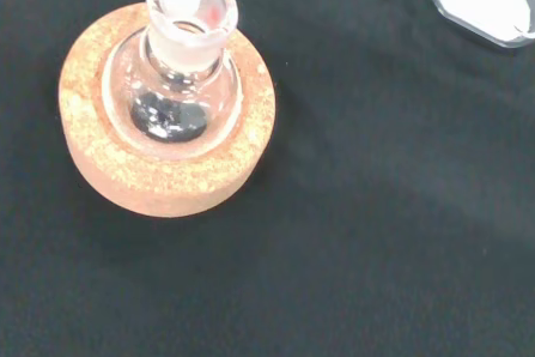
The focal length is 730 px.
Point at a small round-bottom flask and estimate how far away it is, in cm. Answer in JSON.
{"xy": [171, 90], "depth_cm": 24.7}
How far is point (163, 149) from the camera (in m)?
0.265
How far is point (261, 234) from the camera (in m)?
0.296
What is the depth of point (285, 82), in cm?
31.7
